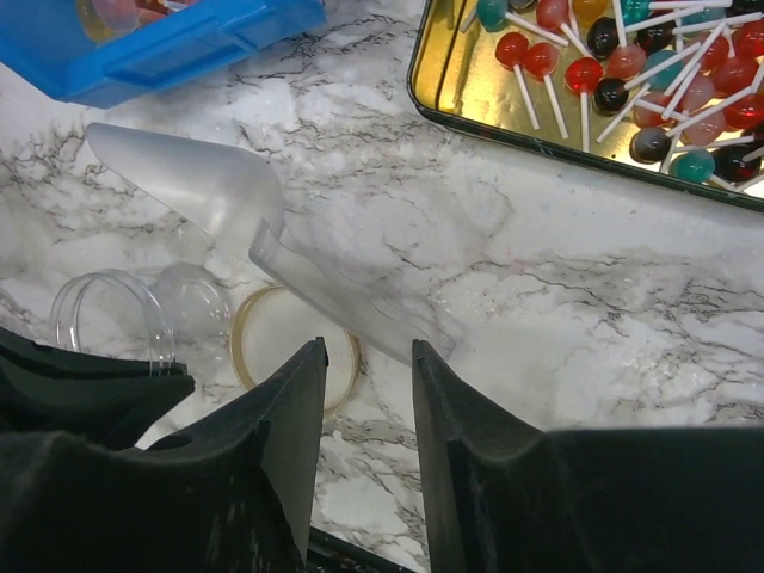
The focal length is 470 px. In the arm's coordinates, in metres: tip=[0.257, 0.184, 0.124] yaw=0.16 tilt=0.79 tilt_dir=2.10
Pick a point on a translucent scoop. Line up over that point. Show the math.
Translucent scoop: at (221, 188)
Going straight down, the gripper lands at: (446, 298)
Gap right in the picture ≈ -0.100 m
Gap up in the picture ≈ 0.060 m
Picture right, in the arm's axes = (cos(yaw), sin(yaw)) = (cos(0.16), sin(0.16)) = (0.987, 0.159)
Picture up, in the arm's axes = (-sin(yaw), cos(yaw)) = (-0.159, 0.987)
Move = gap right × picture right + gap up × picture up = -0.100 × (0.987, 0.159) + 0.060 × (-0.159, 0.987) = (-0.108, 0.043) m
Target = tip + move = (0.257, 0.184) + (-0.108, 0.043) = (0.149, 0.227) m
Length of the move = √((-0.108)² + 0.043²) = 0.116 m
Lined up to begin with (within 0.02 m)? 0.116 ≥ 0.02, so no
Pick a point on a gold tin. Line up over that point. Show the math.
Gold tin: at (460, 88)
Going straight down, the gripper lands at: (446, 298)
Gap right in the picture ≈ 0.009 m
Gap up in the picture ≈ 0.104 m
Picture right, in the arm's axes = (cos(yaw), sin(yaw)) = (cos(0.16), sin(0.16)) = (0.987, 0.159)
Picture up, in the arm's axes = (-sin(yaw), cos(yaw)) = (-0.159, 0.987)
Move = gap right × picture right + gap up × picture up = 0.009 × (0.987, 0.159) + 0.104 × (-0.159, 0.987) = (-0.008, 0.104) m
Target = tip + move = (0.257, 0.184) + (-0.008, 0.104) = (0.249, 0.288) m
Length of the move = √((-0.008)² + 0.104²) = 0.104 m
Lined up to begin with (within 0.02 m)? 0.104 ≥ 0.02, so no
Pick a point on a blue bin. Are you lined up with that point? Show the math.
Blue bin: at (45, 47)
Going straight down, the gripper lands at: (446, 298)
Gap right in the picture ≈ -0.191 m
Gap up in the picture ≈ 0.133 m
Picture right, in the arm's axes = (cos(yaw), sin(yaw)) = (cos(0.16), sin(0.16)) = (0.987, 0.159)
Picture up, in the arm's axes = (-sin(yaw), cos(yaw)) = (-0.159, 0.987)
Move = gap right × picture right + gap up × picture up = -0.191 × (0.987, 0.159) + 0.133 × (-0.159, 0.987) = (-0.210, 0.101) m
Target = tip + move = (0.257, 0.184) + (-0.210, 0.101) = (0.047, 0.285) m
Length of the move = √((-0.210)² + 0.101²) = 0.233 m
Lined up (within 0.02 m)? 0.233 ≥ 0.02, so no
